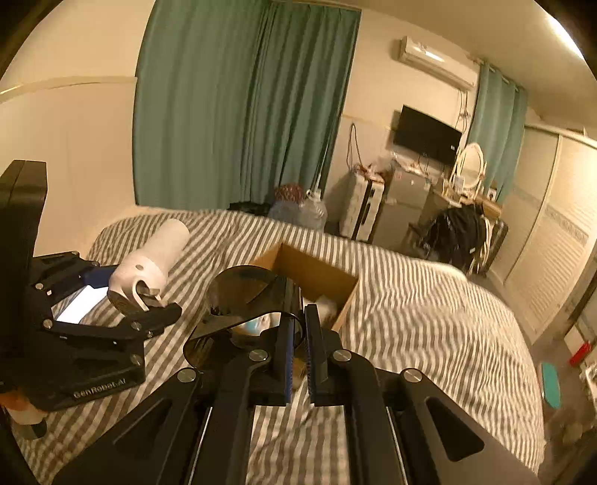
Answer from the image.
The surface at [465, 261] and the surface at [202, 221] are 1.51 meters apart.
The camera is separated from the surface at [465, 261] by 1.23 meters.
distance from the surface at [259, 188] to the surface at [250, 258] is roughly 2.05 meters
